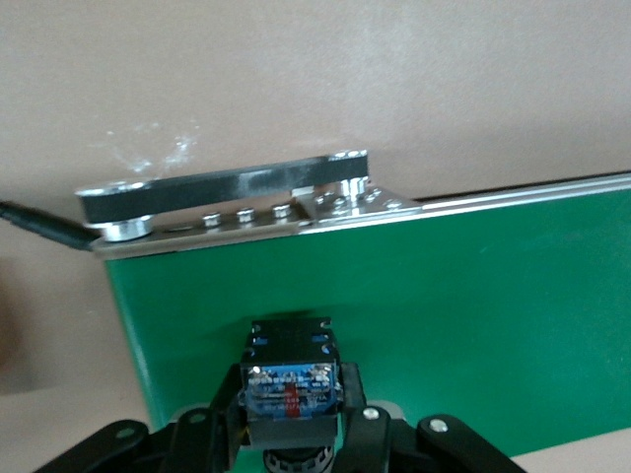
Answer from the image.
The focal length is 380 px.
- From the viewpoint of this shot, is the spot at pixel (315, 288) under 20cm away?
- yes
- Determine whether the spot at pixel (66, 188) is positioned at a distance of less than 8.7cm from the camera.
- no
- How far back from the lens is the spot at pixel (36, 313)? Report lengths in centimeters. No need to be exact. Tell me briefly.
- Maybe 21cm.
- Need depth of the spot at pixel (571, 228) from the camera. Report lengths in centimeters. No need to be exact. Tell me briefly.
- It's about 18cm away.
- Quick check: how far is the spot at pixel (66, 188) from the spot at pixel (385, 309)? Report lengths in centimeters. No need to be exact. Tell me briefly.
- My estimate is 17cm.
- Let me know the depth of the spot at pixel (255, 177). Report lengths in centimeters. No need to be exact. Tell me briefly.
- The depth is 17cm.
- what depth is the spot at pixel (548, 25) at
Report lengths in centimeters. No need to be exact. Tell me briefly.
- Close to 22cm.
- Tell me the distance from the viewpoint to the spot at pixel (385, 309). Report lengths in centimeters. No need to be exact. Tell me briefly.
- Its depth is about 18cm.
